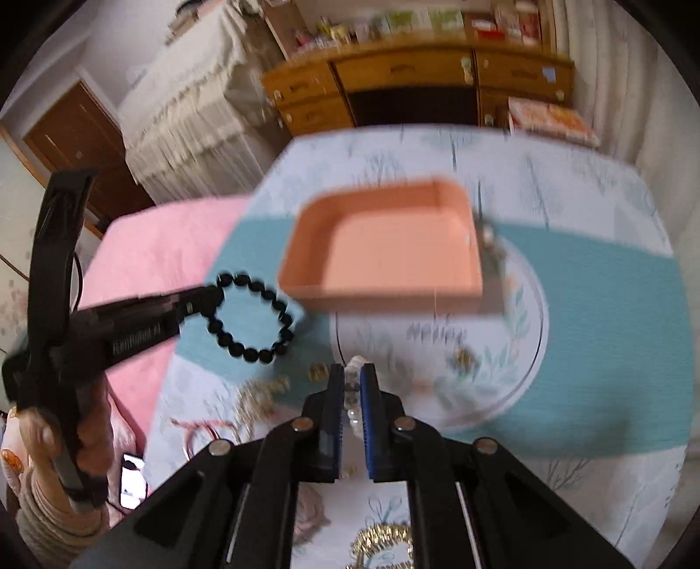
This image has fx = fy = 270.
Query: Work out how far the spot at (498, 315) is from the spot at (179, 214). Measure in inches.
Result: 38.0 inches
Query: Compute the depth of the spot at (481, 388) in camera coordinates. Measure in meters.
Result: 0.189 meters
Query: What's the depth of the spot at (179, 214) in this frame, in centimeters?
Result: 76.0 centimeters
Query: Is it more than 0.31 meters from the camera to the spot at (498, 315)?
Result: Nope
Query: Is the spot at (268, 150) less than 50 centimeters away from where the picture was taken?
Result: Nope
